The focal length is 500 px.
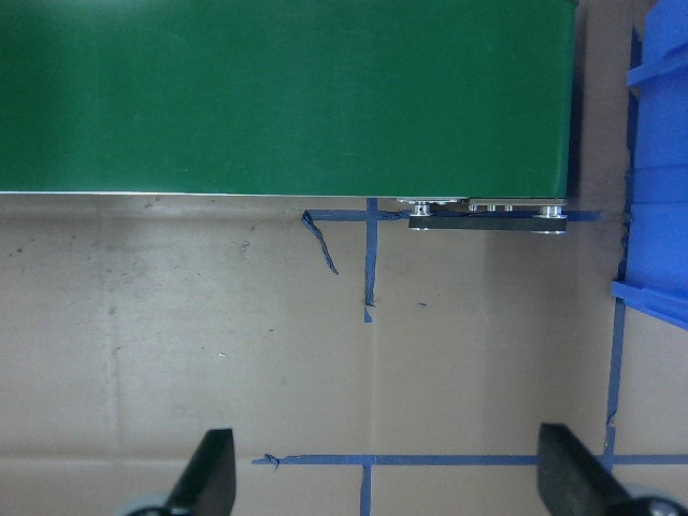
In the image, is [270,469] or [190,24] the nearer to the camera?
[190,24]

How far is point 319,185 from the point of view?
1.285 ft

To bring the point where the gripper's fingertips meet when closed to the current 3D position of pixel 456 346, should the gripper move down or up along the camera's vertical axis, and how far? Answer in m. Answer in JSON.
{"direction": "down", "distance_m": 0.027}

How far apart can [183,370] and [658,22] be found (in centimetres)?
52.4

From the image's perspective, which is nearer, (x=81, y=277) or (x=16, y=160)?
(x=16, y=160)

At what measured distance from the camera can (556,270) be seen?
47.1 centimetres

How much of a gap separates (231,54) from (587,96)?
1.030ft

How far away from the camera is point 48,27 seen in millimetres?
379

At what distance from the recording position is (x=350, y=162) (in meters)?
0.390

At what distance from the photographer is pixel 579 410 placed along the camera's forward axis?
19.15 inches

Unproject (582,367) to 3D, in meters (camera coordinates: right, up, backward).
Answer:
(0.227, -0.105, -0.482)

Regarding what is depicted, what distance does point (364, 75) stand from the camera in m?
0.384

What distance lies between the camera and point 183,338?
47.7 centimetres

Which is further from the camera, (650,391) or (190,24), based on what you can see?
(650,391)

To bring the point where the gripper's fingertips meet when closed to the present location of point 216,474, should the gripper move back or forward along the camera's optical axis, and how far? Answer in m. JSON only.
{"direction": "back", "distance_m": 0.033}

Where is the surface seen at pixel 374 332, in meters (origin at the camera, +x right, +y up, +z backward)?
(0.027, -0.071, -0.477)

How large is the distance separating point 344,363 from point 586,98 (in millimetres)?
331

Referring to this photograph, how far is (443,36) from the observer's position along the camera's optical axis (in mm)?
380

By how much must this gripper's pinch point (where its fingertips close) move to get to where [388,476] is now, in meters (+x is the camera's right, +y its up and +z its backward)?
(0.030, -0.158, -0.333)

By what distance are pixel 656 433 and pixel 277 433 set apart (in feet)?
1.221

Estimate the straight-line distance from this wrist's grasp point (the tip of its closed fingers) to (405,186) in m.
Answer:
0.261

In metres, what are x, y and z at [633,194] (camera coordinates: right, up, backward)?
(0.265, 0.059, -0.459)

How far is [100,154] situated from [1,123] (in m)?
0.081

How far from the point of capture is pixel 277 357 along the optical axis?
0.479m

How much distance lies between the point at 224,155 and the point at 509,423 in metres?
0.364
